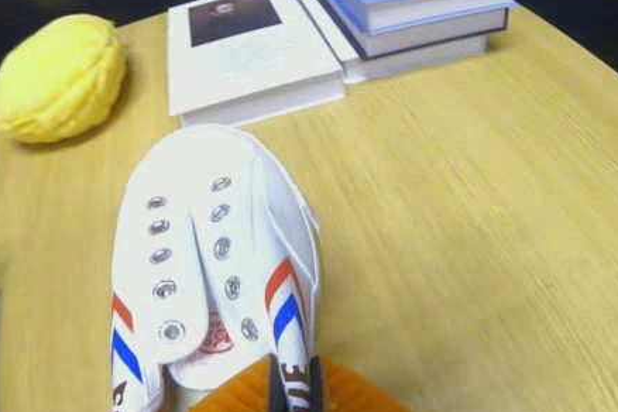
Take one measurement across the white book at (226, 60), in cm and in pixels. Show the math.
Physical size ≈ 16.3 cm
Endpoints: (168, 76), (321, 35)
Size in the image = √((321 − 168)² + (76 − 35)²) = 158 px
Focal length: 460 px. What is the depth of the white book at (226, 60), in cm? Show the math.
Depth = focal length × physical size / size in the image = 460 × 16.3 / 158 = 47.5 cm
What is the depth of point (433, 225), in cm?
31.2
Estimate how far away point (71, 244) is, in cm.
34.9
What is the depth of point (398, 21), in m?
0.379
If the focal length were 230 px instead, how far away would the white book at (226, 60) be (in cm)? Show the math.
Depth = focal length × physical size / size in the image = 230 × 16.3 / 158 = 23.7 cm
